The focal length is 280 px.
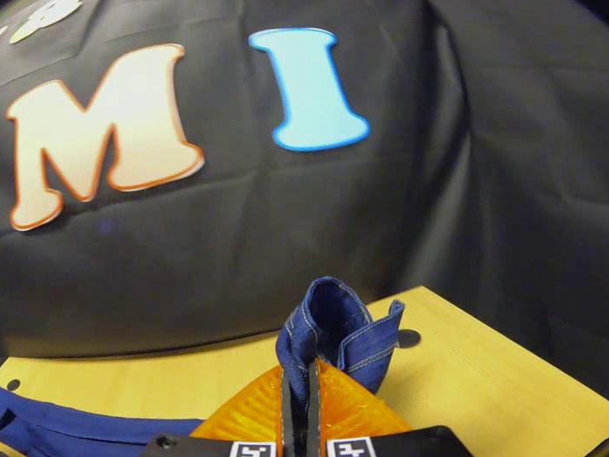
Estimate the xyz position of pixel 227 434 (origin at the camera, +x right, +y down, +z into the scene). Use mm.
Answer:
(-25, 76, 63)

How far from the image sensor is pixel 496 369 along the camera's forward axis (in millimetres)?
273

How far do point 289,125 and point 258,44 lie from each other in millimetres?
197

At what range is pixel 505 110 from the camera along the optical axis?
486mm

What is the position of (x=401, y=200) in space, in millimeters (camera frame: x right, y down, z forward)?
(188, -63, 510)

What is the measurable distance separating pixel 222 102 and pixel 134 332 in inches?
18.77

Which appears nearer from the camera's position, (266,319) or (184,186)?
(184,186)

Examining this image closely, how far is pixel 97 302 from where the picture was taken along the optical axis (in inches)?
14.22

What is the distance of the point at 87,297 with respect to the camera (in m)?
0.352

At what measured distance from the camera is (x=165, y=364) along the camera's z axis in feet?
1.316

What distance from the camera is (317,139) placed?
16.80 inches

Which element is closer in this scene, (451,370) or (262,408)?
(262,408)

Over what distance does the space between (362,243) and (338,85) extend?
1.084 feet

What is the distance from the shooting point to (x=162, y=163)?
14.29 inches

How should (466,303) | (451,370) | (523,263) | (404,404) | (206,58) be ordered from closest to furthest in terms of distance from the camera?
(404,404)
(451,370)
(206,58)
(523,263)
(466,303)

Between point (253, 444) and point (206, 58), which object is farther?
point (206, 58)

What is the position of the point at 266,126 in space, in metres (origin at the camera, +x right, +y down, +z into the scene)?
(-0.059, -0.182, 0.404)

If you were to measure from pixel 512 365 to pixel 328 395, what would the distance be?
369 mm

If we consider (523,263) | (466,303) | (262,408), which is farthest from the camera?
(466,303)

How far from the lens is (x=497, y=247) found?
0.610 meters

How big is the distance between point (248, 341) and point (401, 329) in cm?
28.5

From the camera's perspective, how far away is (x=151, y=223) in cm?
37.1

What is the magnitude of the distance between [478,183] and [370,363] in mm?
664
